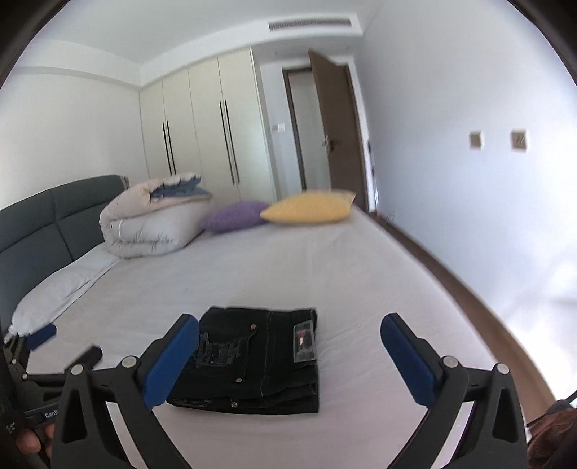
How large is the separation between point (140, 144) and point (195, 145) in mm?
996

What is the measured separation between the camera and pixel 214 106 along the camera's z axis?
2.52m

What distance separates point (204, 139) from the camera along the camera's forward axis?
8.776ft

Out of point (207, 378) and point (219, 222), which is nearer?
point (207, 378)

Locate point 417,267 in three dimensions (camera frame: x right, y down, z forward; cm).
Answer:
(33.6, 4.7, 53.0)

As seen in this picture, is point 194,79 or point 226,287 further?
point 194,79

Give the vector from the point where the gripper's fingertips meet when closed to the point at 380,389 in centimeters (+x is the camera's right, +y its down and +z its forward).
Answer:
(13.3, 17.4, 14.3)

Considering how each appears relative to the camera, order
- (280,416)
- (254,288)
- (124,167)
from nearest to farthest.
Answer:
(280,416)
(254,288)
(124,167)

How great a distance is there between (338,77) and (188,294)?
3238 mm

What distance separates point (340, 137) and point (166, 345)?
318.2cm

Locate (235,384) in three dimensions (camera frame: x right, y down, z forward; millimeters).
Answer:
(-89, 214, 302)

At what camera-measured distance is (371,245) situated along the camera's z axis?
2.417ft

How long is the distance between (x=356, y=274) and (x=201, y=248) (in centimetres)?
83.5

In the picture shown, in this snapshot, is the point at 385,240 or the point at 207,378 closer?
the point at 207,378

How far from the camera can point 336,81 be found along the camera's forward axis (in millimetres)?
2421

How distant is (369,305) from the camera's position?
1.534ft

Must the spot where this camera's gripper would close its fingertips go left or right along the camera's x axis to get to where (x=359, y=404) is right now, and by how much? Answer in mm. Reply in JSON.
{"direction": "right", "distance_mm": 97}

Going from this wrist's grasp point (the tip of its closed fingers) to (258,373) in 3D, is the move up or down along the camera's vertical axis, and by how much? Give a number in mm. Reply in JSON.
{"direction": "down", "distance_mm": 163}

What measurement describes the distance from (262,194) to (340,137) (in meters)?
1.34

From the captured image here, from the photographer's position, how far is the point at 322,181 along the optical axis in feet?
11.34

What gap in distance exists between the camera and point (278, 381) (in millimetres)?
303

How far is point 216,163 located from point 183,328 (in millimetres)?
3136

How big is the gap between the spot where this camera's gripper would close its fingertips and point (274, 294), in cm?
47.8

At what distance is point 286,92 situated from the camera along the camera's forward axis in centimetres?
278.2

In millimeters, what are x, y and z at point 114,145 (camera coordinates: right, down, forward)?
(-2338, -1378, 1995)

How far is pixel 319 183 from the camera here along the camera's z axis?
3468mm

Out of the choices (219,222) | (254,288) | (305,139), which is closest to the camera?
(254,288)
